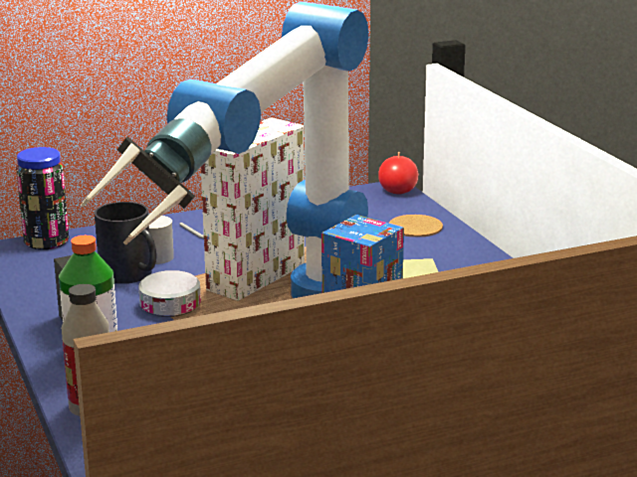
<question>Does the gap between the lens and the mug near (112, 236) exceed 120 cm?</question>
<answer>yes</answer>
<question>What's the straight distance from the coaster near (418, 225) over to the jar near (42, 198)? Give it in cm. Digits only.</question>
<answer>59</answer>
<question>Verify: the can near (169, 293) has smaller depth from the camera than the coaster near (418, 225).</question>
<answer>yes</answer>
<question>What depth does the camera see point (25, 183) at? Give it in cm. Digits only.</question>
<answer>191</answer>
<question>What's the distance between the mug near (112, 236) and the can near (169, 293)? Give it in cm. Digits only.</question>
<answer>15</answer>
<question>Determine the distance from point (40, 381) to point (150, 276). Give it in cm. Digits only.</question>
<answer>26</answer>
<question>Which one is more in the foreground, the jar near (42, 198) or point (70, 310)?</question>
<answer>point (70, 310)</answer>
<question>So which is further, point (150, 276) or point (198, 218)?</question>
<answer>point (198, 218)</answer>
